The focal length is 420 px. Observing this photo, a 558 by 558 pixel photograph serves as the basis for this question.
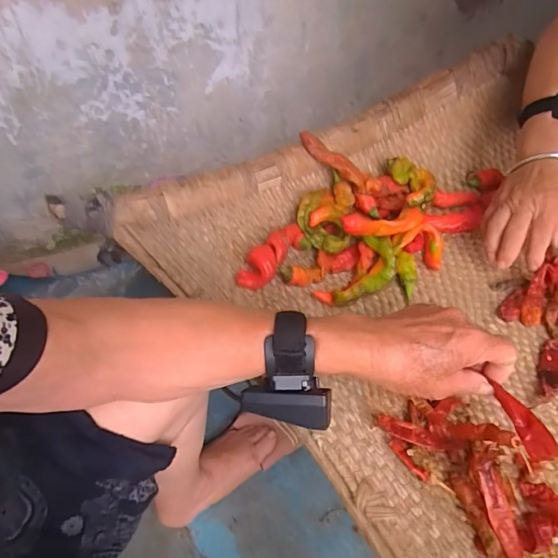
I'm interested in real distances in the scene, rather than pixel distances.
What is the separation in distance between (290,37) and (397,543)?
3.061 ft

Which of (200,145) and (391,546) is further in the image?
(200,145)

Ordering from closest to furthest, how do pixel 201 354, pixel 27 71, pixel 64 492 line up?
1. pixel 201 354
2. pixel 64 492
3. pixel 27 71

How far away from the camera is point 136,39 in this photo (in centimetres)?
74.8

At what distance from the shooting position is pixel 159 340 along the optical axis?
0.950ft

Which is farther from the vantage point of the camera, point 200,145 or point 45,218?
point 200,145

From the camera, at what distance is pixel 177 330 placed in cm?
29.2

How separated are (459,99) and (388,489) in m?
0.507

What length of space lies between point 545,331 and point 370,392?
0.651ft

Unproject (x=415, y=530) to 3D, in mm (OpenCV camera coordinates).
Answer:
(100, 184, 312)

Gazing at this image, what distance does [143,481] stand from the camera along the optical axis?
376 millimetres

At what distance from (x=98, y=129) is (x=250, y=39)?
347 mm

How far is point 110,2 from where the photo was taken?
0.707m

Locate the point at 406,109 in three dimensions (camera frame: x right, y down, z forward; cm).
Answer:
(16.8, -22.3, 56.0)

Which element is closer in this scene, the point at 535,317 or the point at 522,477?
the point at 522,477

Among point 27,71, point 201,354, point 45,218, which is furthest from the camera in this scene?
point 45,218

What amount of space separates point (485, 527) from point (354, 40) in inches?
38.79

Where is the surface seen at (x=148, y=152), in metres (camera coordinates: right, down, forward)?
(-0.278, -0.269, 0.895)

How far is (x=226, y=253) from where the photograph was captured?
1.603 ft

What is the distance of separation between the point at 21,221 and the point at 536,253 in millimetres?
866

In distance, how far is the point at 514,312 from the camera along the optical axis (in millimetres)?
451

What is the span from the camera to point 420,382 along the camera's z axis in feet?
1.010

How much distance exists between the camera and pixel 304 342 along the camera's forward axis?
29.9 cm
